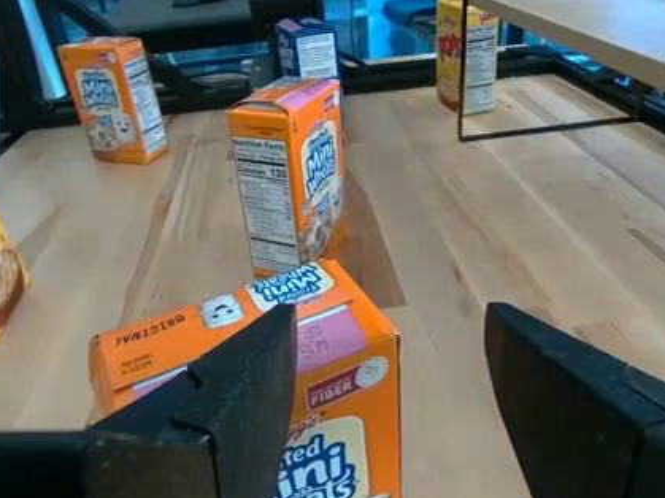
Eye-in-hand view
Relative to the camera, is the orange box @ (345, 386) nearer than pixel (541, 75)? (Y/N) Y.
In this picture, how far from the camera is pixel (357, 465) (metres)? About 0.151 m.
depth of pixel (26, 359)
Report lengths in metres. About 0.315 m.
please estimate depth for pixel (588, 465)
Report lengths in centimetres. About 6.8 cm.
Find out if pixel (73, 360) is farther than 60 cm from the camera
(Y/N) N.
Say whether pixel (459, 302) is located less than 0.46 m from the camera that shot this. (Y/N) Y.
